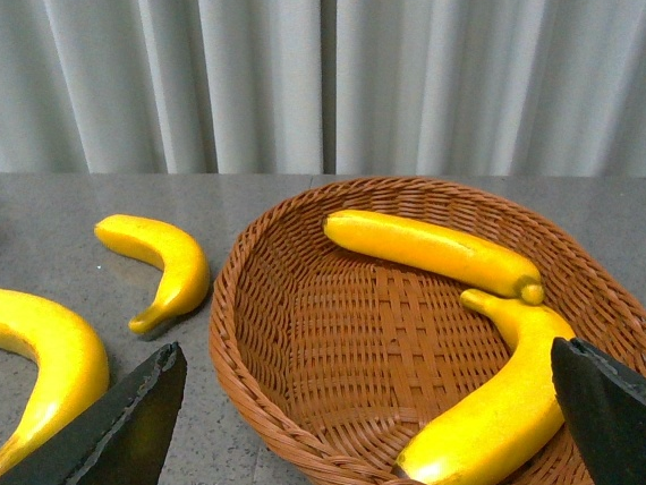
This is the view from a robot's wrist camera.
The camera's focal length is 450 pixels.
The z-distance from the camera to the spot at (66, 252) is 46.2 cm.
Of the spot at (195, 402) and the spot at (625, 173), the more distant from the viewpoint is the spot at (625, 173).
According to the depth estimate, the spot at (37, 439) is 22.2 cm from the camera.
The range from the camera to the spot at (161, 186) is 62.1 cm.
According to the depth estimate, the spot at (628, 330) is 25.8 cm from the camera.
